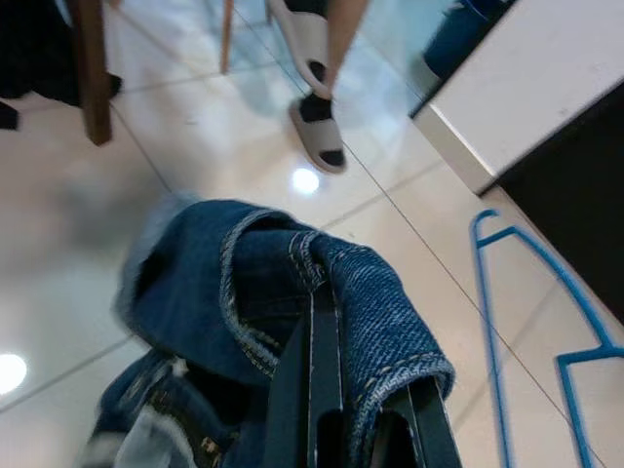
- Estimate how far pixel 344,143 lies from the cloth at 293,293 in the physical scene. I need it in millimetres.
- Just about 1060 millimetres.
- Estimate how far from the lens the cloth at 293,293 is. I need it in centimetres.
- It's roughly 12.7 centimetres from the lens.
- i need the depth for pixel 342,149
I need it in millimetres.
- About 1081 millimetres.
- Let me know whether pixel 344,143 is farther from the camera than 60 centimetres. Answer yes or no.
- Yes
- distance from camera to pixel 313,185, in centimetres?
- It's roughly 103.0 centimetres from the lens.
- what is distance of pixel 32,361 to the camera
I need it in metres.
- Pixel 32,361 sits about 0.619 metres away.
